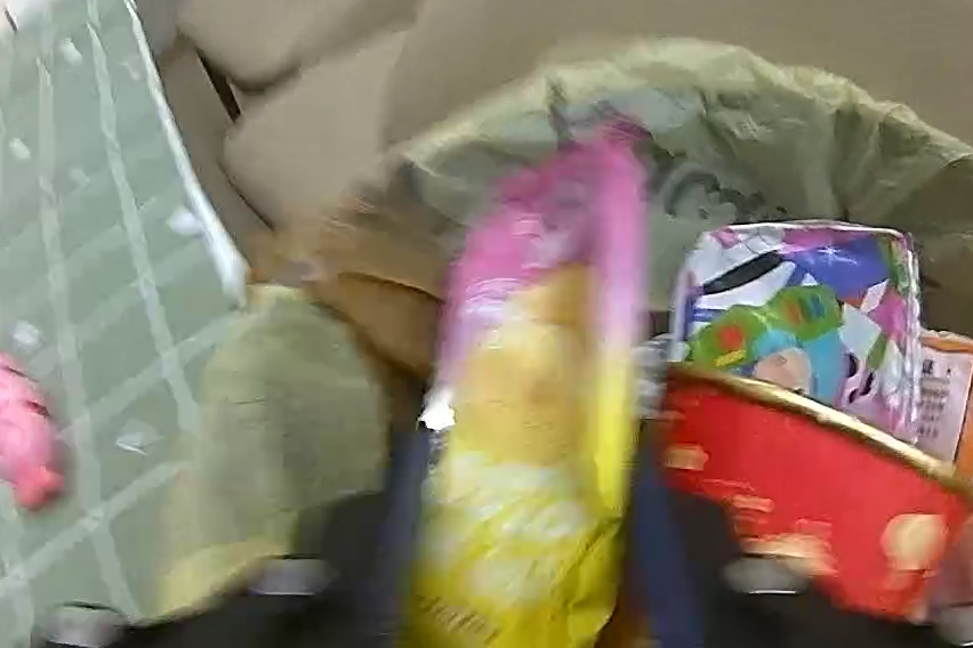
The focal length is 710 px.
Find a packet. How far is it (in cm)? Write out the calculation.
Pixel: (530, 405)
Endpoints: (435, 439), (632, 456)
Apparent size = √((632 − 435)² + (456 − 439)²) = 198 px
True size ≈ 3.3 cm
Depth = focal length × true size / apparent size = 710 × 3.3 / 198 = 11.8 cm
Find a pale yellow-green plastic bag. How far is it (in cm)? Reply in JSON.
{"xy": [752, 137], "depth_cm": 18.1}
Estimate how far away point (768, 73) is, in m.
0.184
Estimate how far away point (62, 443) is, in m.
0.228
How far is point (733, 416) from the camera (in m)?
0.118
